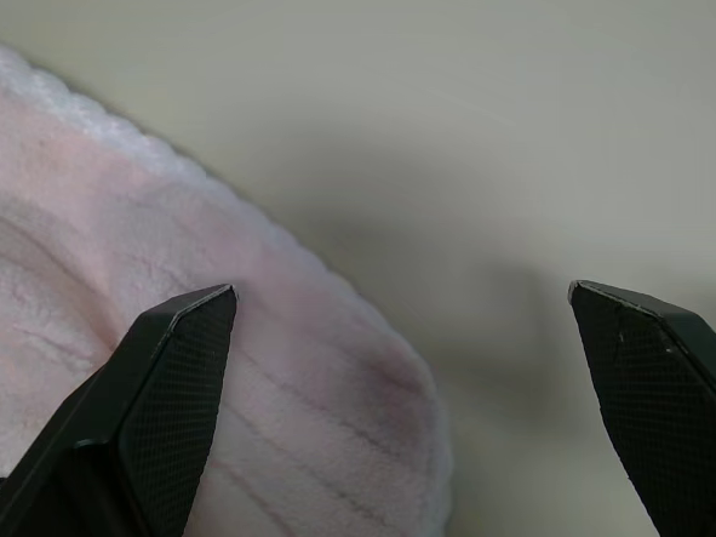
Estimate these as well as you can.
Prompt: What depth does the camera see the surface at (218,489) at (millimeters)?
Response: about 93 millimeters

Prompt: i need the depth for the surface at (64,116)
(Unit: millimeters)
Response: about 131 millimeters

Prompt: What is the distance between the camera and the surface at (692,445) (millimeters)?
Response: about 63 millimeters

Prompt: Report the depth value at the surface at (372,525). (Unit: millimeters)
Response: about 90 millimeters

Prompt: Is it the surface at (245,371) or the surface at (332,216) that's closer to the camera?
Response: the surface at (245,371)

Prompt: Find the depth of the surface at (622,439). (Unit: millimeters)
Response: about 80 millimeters

